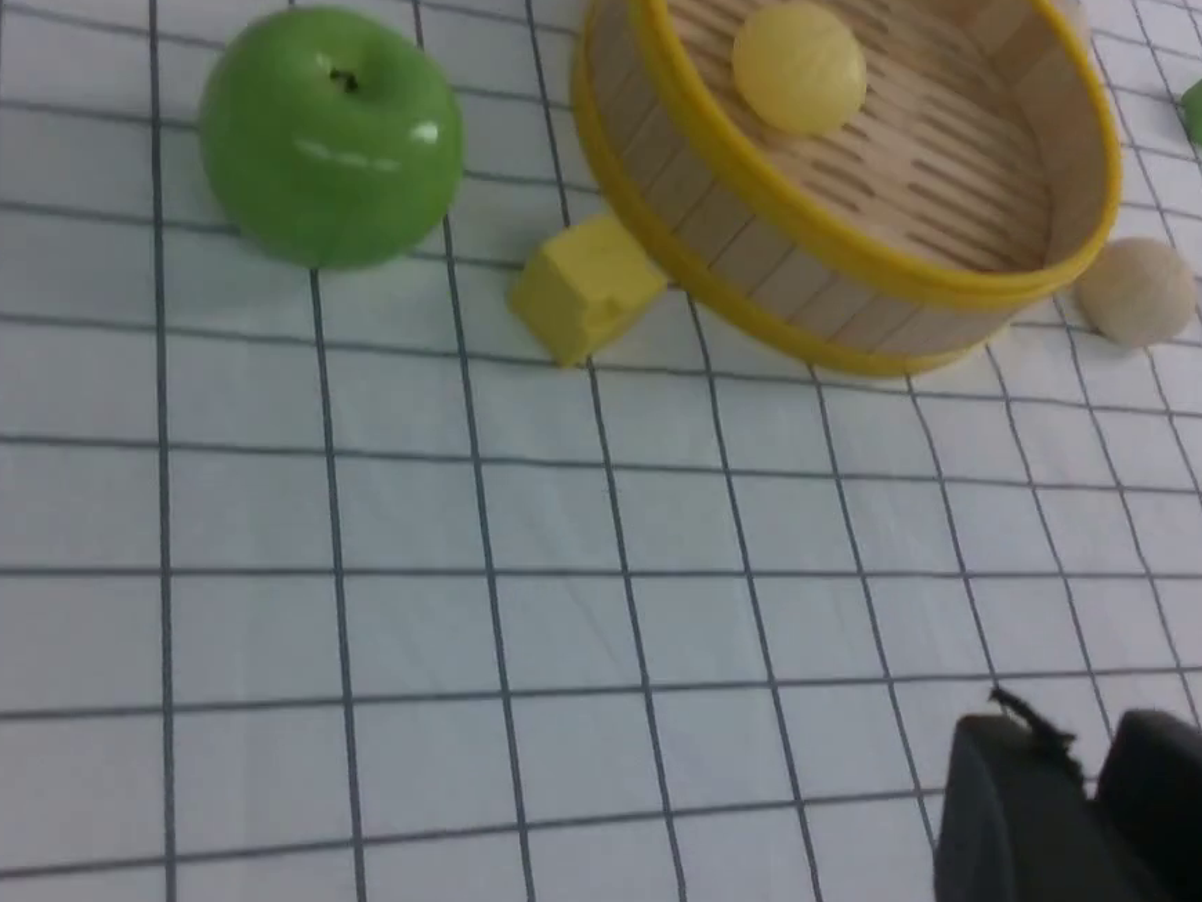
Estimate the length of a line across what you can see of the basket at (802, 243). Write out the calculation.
Actual size ~ 20.8 cm
Edges: (596, 179), (1121, 179)
Size in pixels = 1121 - 596 = 525 px
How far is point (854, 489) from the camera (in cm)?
46.1
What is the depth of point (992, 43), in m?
0.546
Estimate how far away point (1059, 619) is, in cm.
47.9
